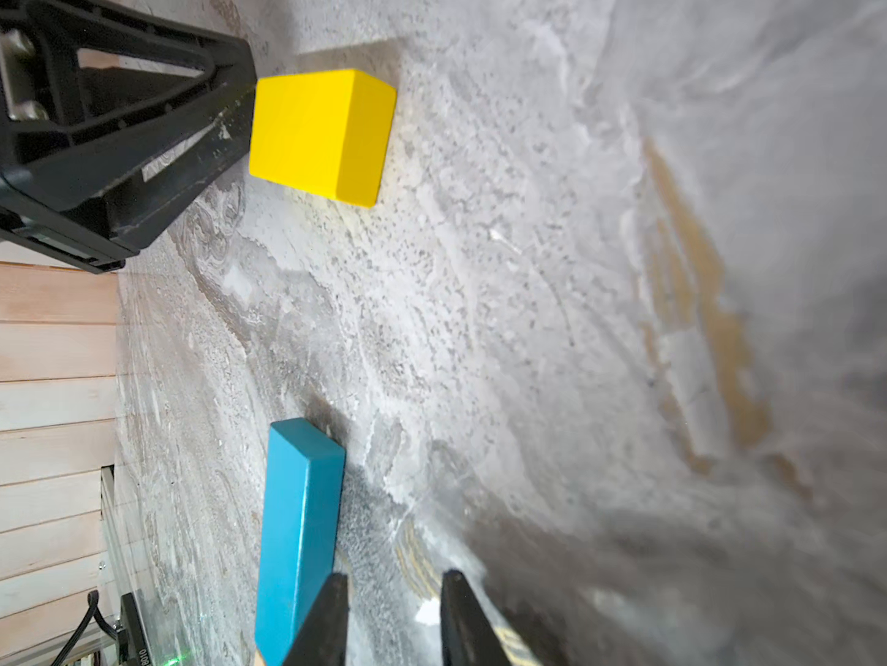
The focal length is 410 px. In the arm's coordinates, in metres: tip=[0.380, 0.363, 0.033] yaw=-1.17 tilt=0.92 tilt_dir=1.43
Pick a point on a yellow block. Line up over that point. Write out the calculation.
Yellow block: at (321, 114)
Where the gripper would land: (450, 569)
Offset right in the picture ≈ -0.033 m
Offset up in the picture ≈ 0.113 m
Picture right, in the arm's axes = (cos(yaw), sin(yaw)) = (cos(-1.17), sin(-1.17)) = (0.390, -0.921)
Picture up, in the arm's axes = (-sin(yaw), cos(yaw)) = (0.921, 0.390)
Move = offset right × picture right + offset up × picture up = -0.033 × (0.390, -0.921) + 0.113 × (0.921, 0.390) = (0.091, 0.074) m
New position = tip + move = (0.380, 0.363) + (0.091, 0.074) = (0.471, 0.437) m
Length of the move = √(0.091² + 0.074²) = 0.117 m
Lined up already (within 0.02 m)? 0.117 ≥ 0.02, so no
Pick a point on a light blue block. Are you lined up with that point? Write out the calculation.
Light blue block: at (305, 460)
Where the gripper would land: (450, 569)
Offset right in the picture ≈ -0.047 m
Offset up in the picture ≈ 0.020 m
Picture right, in the arm's axes = (cos(yaw), sin(yaw)) = (cos(-1.17), sin(-1.17)) = (0.390, -0.921)
Picture up, in the arm's axes = (-sin(yaw), cos(yaw)) = (0.921, 0.390)
Move = offset right × picture right + offset up × picture up = -0.047 × (0.390, -0.921) + 0.020 × (0.921, 0.390) = (0.000, 0.051) m
New position = tip + move = (0.380, 0.363) + (0.000, 0.051) = (0.380, 0.414) m
Length of the move = √(0.000² + 0.051²) = 0.051 m
Lined up (within 0.02 m)? 0.051 ≥ 0.02, so no
